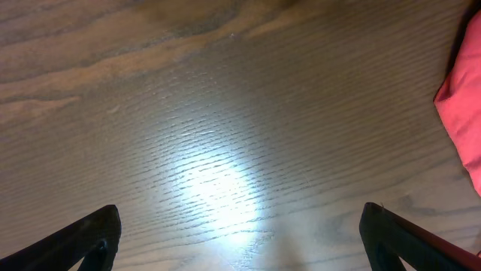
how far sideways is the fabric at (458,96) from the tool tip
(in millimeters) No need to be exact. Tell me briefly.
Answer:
Roughly 175 millimetres right.
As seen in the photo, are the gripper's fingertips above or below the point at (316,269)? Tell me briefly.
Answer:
In the photo, the gripper's fingertips are above the point at (316,269).
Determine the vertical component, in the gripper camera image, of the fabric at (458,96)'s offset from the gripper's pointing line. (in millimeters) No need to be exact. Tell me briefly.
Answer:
Moving 18 millimetres up aligns it.
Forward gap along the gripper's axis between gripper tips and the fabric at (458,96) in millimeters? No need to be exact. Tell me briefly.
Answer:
The fabric at (458,96) is 117 millimetres ahead.
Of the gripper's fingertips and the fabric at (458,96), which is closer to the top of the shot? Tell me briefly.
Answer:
The fabric at (458,96) is nearer the top of the shot than the gripper's fingertips.
